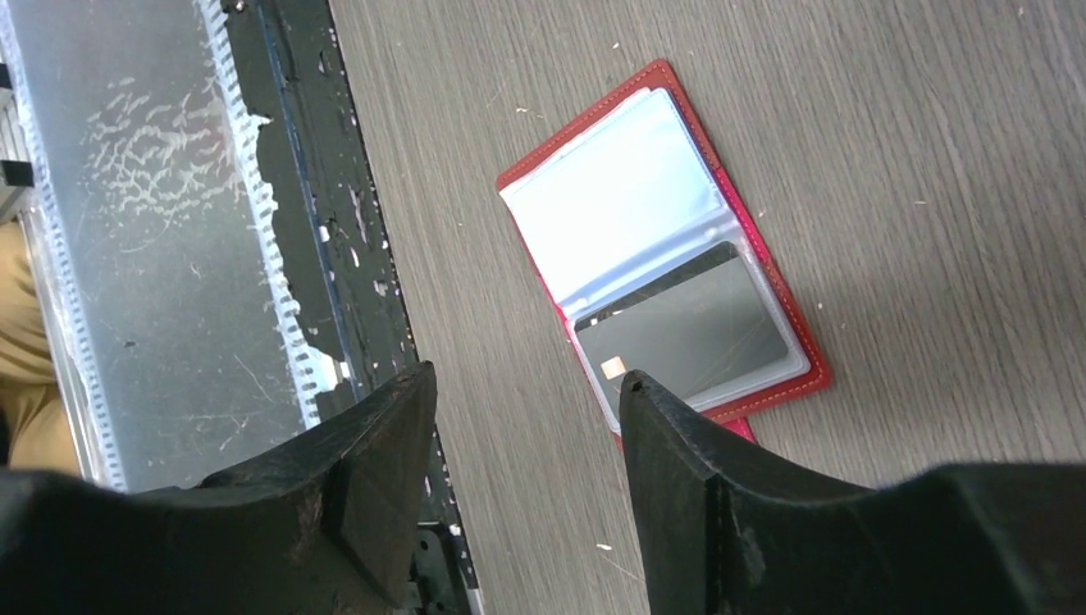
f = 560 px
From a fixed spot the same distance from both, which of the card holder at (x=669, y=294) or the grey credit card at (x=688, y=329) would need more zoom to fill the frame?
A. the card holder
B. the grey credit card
B
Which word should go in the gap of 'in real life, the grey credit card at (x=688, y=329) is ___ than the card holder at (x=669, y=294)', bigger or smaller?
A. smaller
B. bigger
A
